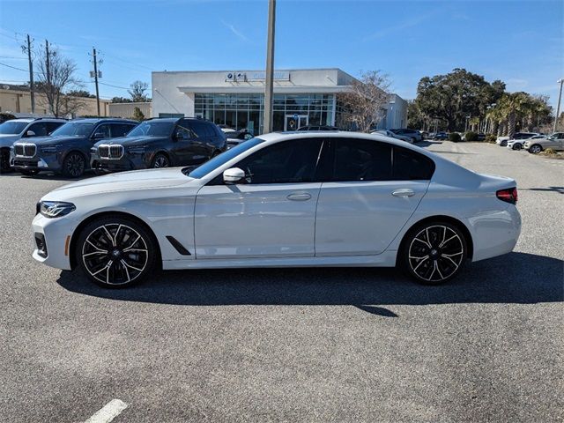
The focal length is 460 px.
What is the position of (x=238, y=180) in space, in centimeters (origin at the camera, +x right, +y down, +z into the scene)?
(-43, -31, 453)

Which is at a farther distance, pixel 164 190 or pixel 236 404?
pixel 164 190

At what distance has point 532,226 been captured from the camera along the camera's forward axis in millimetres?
8188

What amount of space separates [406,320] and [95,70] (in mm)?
57118

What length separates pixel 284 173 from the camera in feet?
15.6

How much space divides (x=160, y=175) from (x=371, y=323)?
2772 mm

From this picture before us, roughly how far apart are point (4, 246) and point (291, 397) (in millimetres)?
5001

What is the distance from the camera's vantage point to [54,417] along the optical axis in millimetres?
2678

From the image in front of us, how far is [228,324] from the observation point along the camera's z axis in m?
3.92

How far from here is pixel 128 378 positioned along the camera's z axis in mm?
3104

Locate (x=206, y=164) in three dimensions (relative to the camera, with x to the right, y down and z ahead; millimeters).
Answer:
(-854, -535, 5168)

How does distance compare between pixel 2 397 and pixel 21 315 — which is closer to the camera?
pixel 2 397

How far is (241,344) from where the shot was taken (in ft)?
11.8

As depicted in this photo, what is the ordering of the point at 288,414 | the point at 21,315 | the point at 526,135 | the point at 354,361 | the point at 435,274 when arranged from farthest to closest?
the point at 526,135 → the point at 435,274 → the point at 21,315 → the point at 354,361 → the point at 288,414

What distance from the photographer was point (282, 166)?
187 inches

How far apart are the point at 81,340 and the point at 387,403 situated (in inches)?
93.3

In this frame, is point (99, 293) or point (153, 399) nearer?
point (153, 399)

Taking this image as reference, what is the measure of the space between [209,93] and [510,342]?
47169mm

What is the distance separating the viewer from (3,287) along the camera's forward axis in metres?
4.64

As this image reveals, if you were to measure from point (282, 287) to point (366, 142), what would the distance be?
1802 mm

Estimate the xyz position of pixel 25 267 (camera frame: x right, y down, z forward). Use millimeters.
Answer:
(-2974, 648, 5277)

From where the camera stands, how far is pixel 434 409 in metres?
2.85

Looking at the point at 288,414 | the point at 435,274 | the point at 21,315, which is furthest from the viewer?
the point at 435,274
